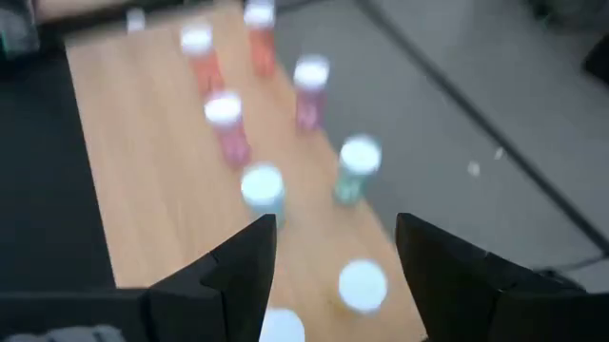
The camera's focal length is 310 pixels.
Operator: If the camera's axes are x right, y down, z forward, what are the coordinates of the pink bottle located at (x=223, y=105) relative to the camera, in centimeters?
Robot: -5.9, -4.8, 21.8
